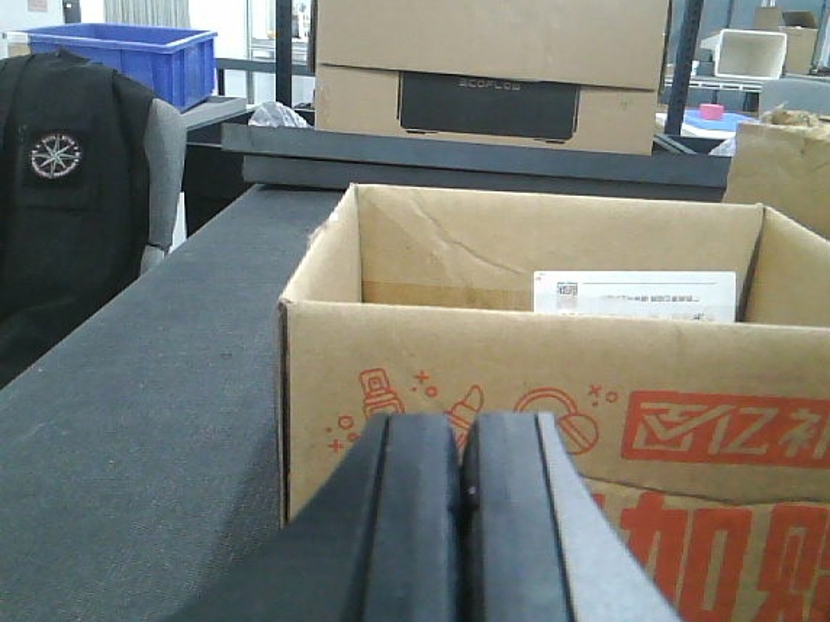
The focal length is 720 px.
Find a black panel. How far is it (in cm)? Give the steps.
Pixel: (488, 108)
Endpoints: (399, 100), (576, 113)
Size in pixels = √((576 − 399)² + (113 − 100)²) = 177 px
True size ≈ 24.1 cm
Depth = focal length × true size / size in pixels = 720 × 24.1 / 177 = 98.0 cm
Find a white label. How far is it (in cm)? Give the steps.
Pixel: (634, 296)
Endpoints: (533, 297), (737, 297)
Size in pixels = 737 − 533 = 204 px
True size ≈ 10.6 cm
Depth = focal length × true size / size in pixels = 720 × 10.6 / 204 = 37.4 cm
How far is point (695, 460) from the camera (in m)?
0.22
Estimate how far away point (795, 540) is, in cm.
23.4
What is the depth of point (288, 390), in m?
0.22
